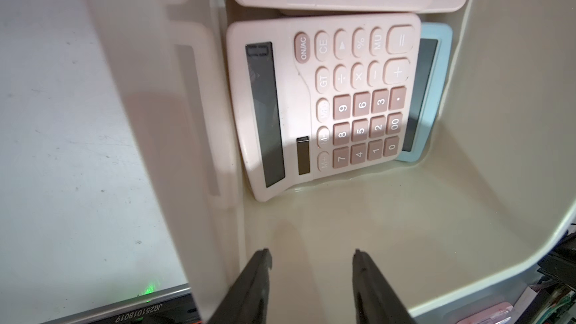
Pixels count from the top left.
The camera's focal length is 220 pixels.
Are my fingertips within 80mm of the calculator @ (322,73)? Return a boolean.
false

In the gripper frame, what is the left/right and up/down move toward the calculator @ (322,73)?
9mm to the right, 56mm up

